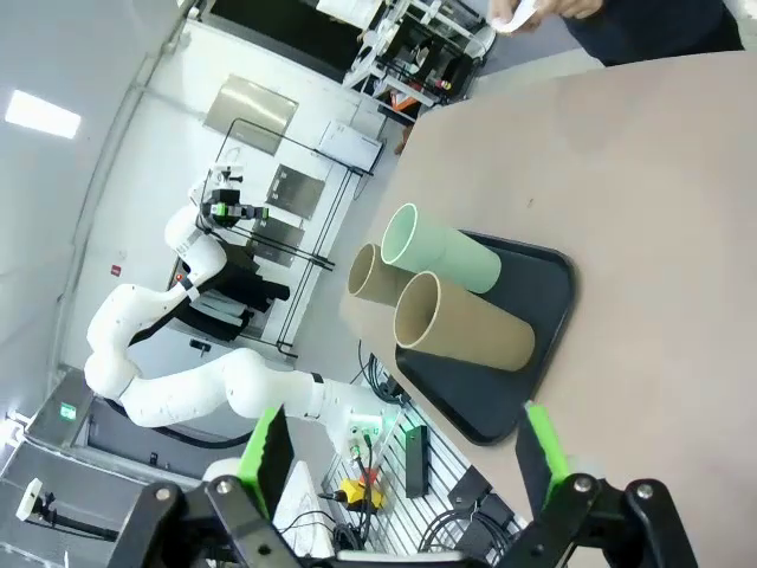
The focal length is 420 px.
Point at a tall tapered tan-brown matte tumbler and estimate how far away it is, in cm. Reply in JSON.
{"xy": [442, 320], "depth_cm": 41.9}
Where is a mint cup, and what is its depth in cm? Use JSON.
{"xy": [416, 243], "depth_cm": 52.3}
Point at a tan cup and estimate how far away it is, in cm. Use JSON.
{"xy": [374, 281], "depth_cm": 60.4}
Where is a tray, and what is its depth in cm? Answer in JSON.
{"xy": [479, 397], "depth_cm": 54.9}
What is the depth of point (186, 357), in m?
3.939
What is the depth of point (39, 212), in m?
2.505
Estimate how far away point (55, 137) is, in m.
2.301
